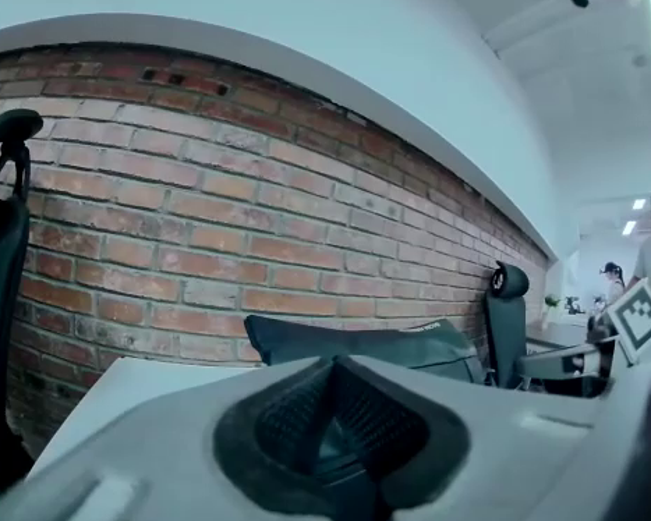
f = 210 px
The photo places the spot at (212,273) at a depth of 41 cm.
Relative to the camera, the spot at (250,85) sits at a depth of 41 cm.
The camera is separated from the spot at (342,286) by 54 cm.
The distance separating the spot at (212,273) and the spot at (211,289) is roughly 3 cm.
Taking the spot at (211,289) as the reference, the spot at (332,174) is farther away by 11 cm.
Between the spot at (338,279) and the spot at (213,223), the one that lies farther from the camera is the spot at (338,279).
